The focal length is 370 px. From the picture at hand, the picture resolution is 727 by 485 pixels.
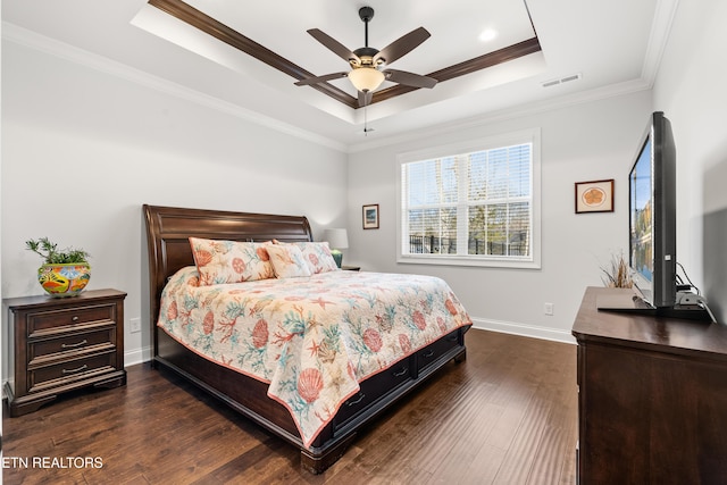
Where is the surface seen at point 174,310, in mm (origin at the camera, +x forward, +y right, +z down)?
(2885, -1480, 533)

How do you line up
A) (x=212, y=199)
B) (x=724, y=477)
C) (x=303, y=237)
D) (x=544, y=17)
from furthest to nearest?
(x=303, y=237) > (x=212, y=199) > (x=544, y=17) > (x=724, y=477)

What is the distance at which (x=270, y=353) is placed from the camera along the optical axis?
78.5 inches

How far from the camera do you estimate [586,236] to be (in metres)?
3.63

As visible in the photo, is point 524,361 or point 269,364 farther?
point 524,361

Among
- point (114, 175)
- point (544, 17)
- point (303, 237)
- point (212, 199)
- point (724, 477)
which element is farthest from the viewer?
point (303, 237)

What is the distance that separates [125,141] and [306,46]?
1775mm

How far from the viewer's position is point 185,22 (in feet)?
9.36

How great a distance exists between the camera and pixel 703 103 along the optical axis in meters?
1.80

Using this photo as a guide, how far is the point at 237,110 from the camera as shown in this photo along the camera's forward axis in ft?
13.2

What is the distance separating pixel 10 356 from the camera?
2594 mm

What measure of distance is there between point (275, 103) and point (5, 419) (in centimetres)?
331

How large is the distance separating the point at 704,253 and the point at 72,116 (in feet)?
13.8

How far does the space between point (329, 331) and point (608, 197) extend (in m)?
3.09

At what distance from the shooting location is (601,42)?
9.08 ft

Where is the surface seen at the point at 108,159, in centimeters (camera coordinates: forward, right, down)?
(309, -214, -70)

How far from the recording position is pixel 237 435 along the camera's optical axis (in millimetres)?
2102

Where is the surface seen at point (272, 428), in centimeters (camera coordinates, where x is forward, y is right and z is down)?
(201, -50, 102)

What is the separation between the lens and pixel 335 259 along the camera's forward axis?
15.5ft

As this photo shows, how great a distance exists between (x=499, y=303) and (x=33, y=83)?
463cm

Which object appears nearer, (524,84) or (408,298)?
(408,298)

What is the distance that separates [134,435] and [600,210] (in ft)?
13.5

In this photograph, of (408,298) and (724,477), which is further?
(408,298)
